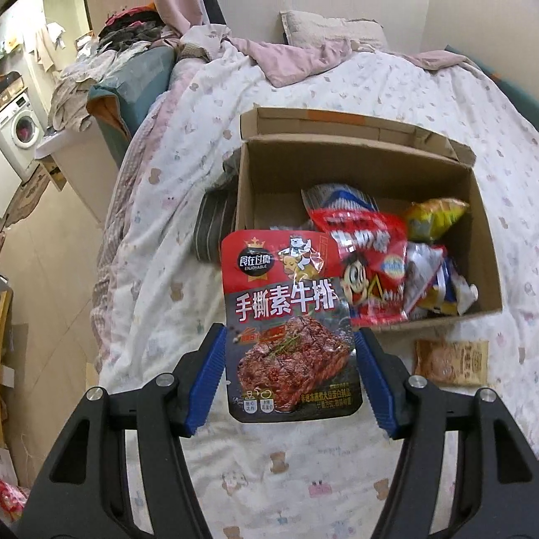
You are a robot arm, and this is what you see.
* **the dark jerky packet seen at (290, 350) to the bedsheet seen at (306, 479) dist (inches):** 7.8
* **the dark jerky packet seen at (290, 350) span across (inches):** 2.2
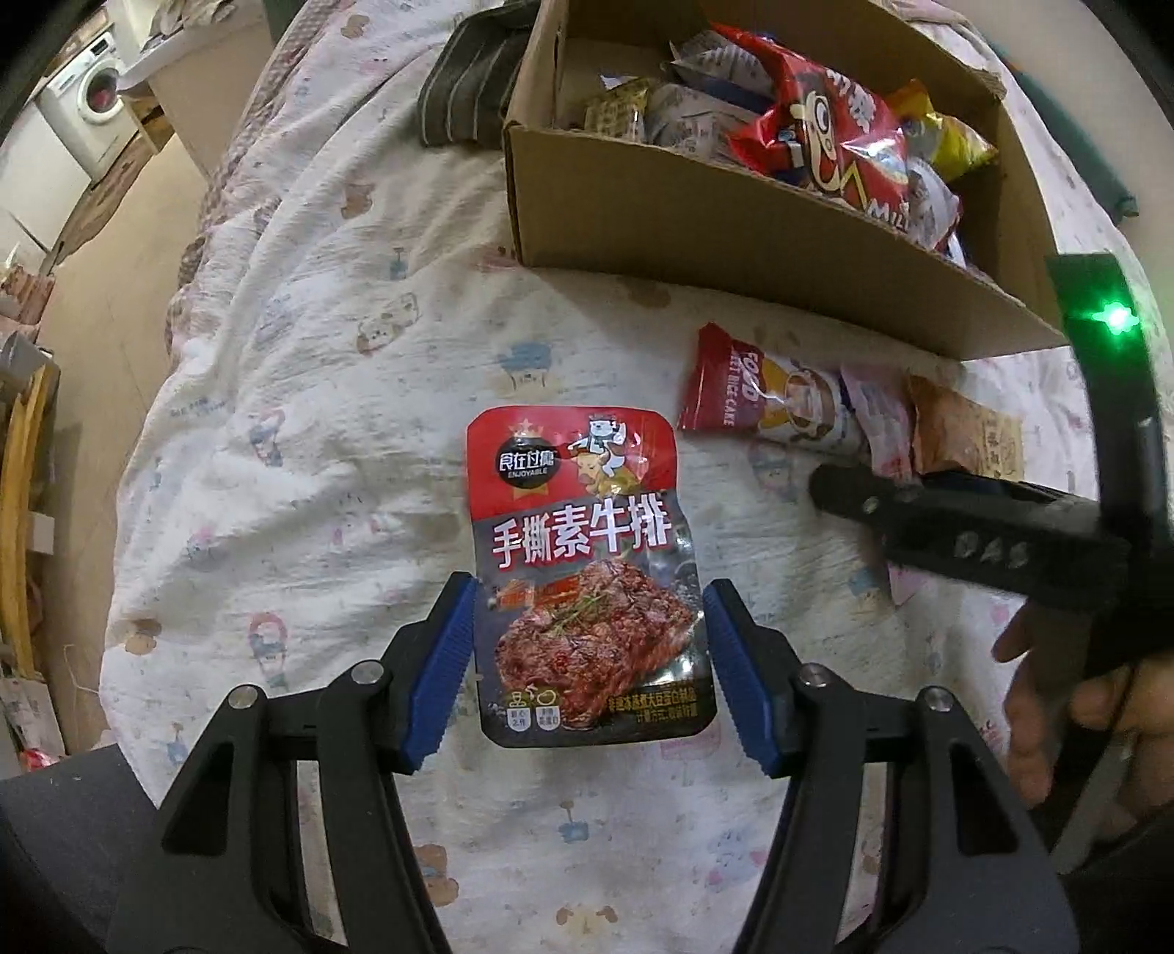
* **the bedsheet seen at (356, 306) to the dark jerky packet seen at (588, 630) dist (inches):** 6.2
